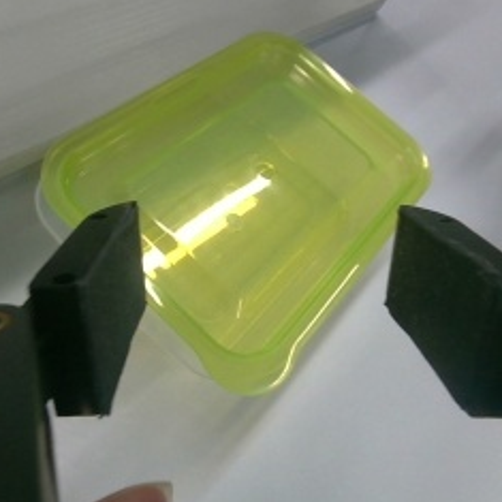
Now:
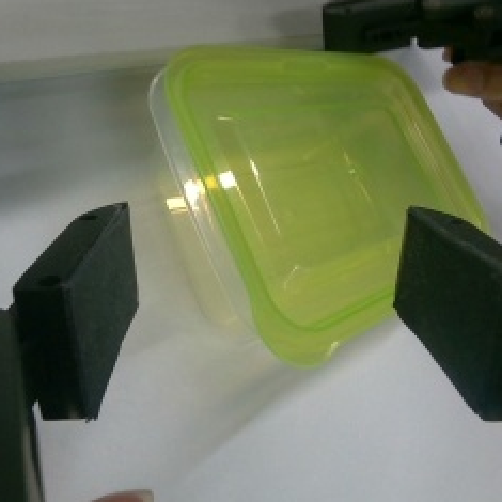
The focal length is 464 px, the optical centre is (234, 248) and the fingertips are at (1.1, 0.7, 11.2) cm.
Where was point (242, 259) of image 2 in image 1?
[170, 313]
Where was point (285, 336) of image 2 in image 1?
[242, 369]
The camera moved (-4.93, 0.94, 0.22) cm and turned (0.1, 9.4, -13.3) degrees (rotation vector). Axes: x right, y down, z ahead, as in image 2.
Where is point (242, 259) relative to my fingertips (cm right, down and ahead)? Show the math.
Same point in image 1: (170, 313)
Lens distortion: small
Without the rotation = (170, 313) rotated by (-0.1, -9.4, 13.3) degrees = (76, 290)
Shift in x = 76 - 242 = -166 px
Pixels from centre = 76 - 234 = -158 px
Depth = (focal length · move right - pixels from centre · move ahead) / shift = (464 · (-4.93) - (-158) · 0.22) / (-166) = (-2287.52 - (-34.76)) / (-166) = -2252.76 / (-166) = 13.6 cm
Right of the camera = (x - centre x) · depth / focal length = (242 - 234) · 13.6 / 464 = 0.2 cm
Down from the camera = (y - centre y) · depth / focal length = (259 - 248) · 13.6 / 464 = 0.3 cm
From the fingertips = (right, down, depth) - fingertips = (0.2, 0.3, 13.6) - (1.1, 0.7, 11.2) = (-0.9, -0.4, 2.4) cm
Would the fingertips close on that exact spot? no
